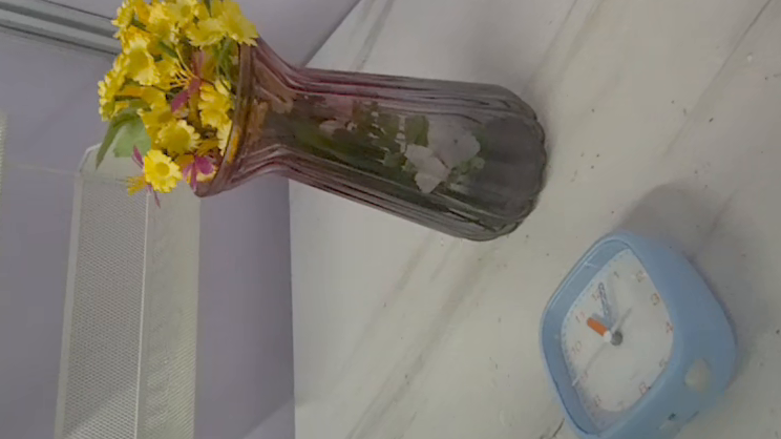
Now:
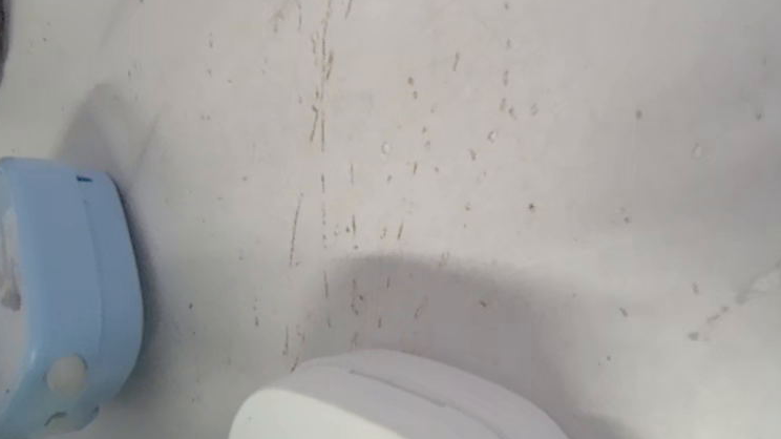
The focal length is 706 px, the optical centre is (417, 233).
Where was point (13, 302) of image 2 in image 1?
[615, 339]
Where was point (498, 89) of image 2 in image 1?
out of view
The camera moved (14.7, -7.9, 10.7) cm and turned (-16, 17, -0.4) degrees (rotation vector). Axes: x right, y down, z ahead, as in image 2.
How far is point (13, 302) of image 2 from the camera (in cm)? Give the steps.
In image 1: (615, 339)
Lens distortion: small
Without the rotation = (615, 339) rotated by (16, -17, 0.4) degrees = (399, 139)
Shift in x = 399 - 13 = 386 px
Pixels from centre = 399 - 417 = -18 px
Depth = (focal length · move right - pixels from centre · move ahead) / shift = (706 · 14.7 - (-18) · 10.7) / 386 = (10378.2 - (-192.6)) / 386 = 10570.8 / 386 = 27.4 cm
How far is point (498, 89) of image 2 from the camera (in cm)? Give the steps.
In image 1: out of view, so can't triangulate
Depth by eye ≈ 16.8 cm
